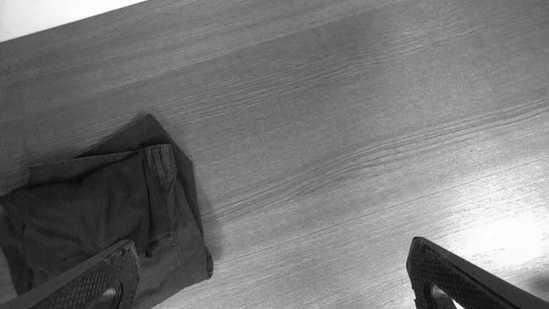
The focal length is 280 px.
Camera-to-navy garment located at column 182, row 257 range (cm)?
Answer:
Approximately 39.8cm.
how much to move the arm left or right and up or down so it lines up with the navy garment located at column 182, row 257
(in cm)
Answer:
Left: 13.4cm and down: 23.6cm.
